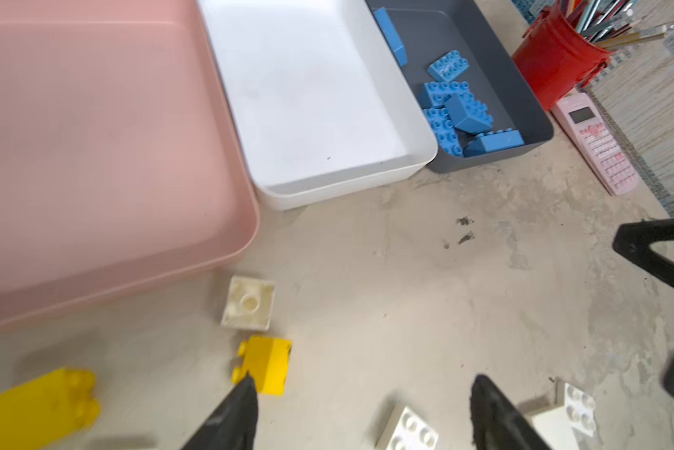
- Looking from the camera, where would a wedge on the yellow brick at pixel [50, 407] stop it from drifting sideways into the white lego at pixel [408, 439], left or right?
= right
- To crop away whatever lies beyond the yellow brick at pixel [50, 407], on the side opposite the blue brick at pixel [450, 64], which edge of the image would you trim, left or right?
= left
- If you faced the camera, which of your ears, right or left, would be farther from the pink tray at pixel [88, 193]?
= left
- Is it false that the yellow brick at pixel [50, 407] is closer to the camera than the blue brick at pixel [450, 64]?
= no
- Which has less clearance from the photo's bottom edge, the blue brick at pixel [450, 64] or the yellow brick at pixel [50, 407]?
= the yellow brick
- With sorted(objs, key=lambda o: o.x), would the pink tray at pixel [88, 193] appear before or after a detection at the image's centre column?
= before
